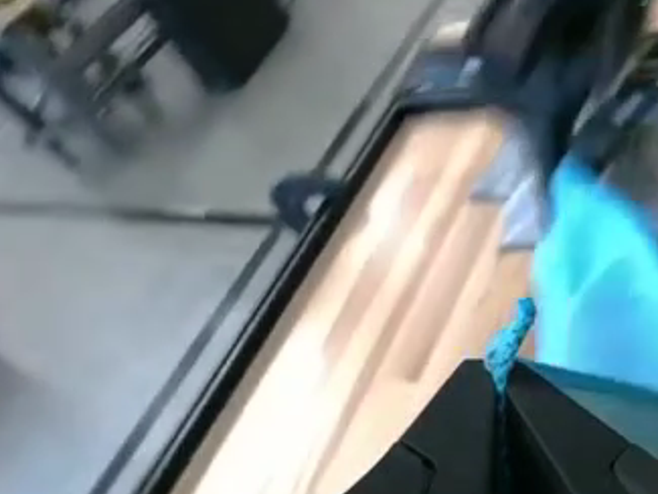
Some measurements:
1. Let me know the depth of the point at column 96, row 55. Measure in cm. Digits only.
356.3
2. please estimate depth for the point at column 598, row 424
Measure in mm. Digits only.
74
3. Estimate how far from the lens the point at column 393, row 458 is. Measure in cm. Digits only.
7.0
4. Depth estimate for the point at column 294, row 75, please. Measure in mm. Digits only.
3461
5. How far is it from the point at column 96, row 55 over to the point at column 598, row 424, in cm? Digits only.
380.6
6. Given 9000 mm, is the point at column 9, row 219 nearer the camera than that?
yes
